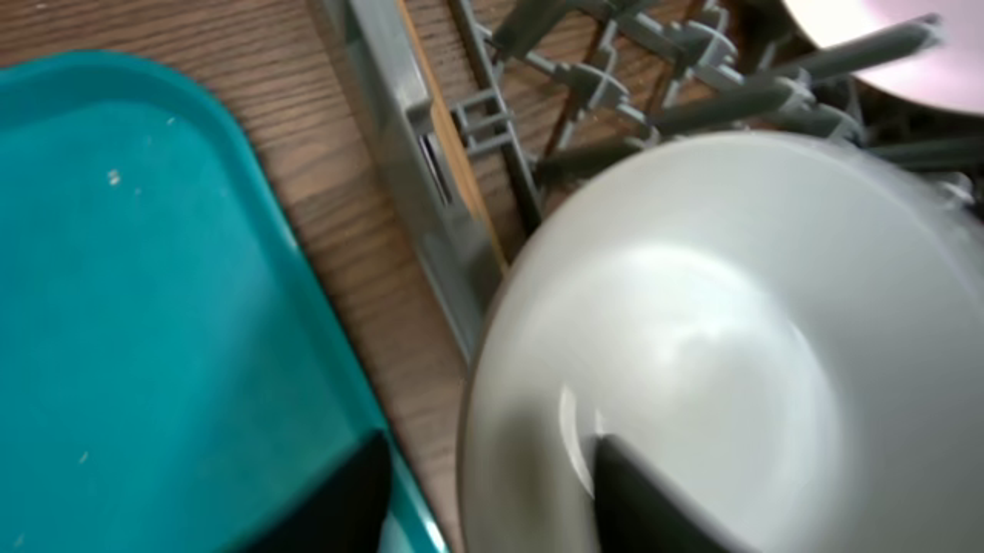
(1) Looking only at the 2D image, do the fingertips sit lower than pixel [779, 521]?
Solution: No.
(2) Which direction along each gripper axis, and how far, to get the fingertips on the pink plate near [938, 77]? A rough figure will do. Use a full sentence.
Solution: The move is 161 mm to the right, 59 mm up and 122 mm forward.
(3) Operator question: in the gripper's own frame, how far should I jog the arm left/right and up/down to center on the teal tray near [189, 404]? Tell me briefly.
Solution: Go 126 mm to the left and 67 mm down.
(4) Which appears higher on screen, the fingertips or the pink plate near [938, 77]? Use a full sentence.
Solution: The pink plate near [938, 77] is higher in the image.
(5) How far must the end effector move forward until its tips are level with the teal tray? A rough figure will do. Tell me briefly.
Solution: Around 92 mm forward.
